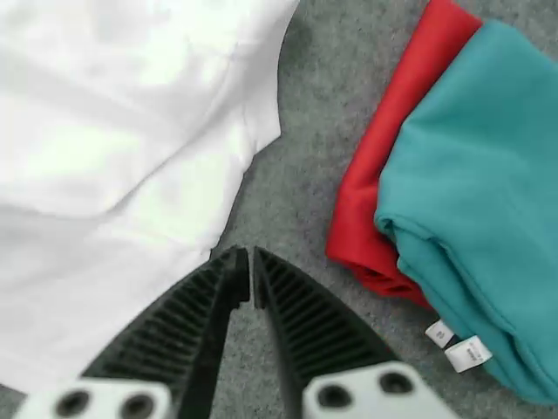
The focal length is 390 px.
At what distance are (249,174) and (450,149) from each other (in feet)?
0.32

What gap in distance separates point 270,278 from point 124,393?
0.05 meters

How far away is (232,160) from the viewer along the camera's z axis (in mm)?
197

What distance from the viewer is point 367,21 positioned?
0.21m

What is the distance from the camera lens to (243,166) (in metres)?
0.20

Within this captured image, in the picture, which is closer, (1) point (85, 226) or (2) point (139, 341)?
(2) point (139, 341)

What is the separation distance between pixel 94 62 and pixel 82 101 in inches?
0.75

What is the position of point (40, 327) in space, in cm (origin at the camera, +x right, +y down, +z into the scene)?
(-10.8, 5.6, 18.3)

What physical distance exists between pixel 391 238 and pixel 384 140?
0.178 feet

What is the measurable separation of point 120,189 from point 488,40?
0.626ft

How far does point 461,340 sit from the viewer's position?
0.19 m

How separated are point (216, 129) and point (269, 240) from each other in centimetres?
6.2

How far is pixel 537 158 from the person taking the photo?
198 millimetres

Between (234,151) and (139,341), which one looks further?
(234,151)

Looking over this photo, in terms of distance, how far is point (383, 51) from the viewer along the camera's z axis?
0.688ft

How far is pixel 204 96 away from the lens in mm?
193

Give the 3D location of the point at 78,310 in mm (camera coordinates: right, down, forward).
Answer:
(-92, 49, 186)

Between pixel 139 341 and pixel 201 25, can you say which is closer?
pixel 139 341

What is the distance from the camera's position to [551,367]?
18.0cm

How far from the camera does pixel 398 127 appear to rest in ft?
0.66

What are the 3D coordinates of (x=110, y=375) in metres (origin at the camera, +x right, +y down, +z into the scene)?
(-0.033, 0.034, 0.080)
